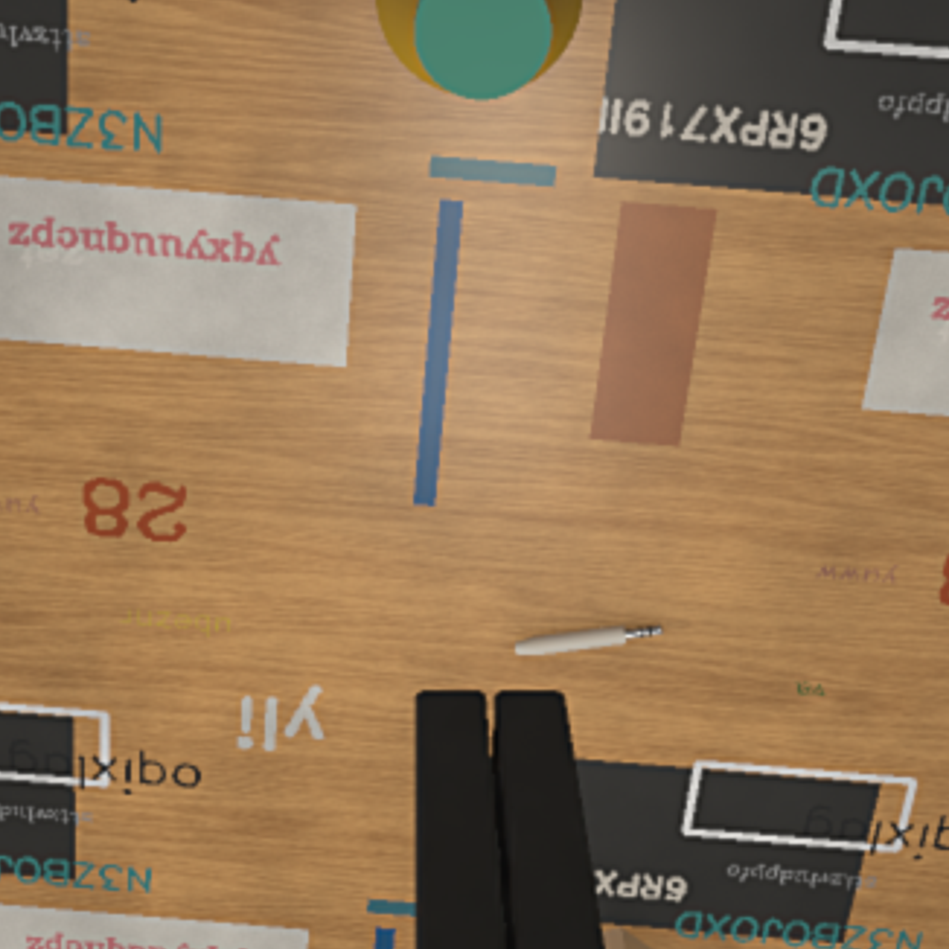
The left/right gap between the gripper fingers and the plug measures 6 centimeters right.
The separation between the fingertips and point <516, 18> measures 18 centimeters.
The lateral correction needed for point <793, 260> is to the right.
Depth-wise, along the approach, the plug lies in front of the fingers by 32 centimeters.
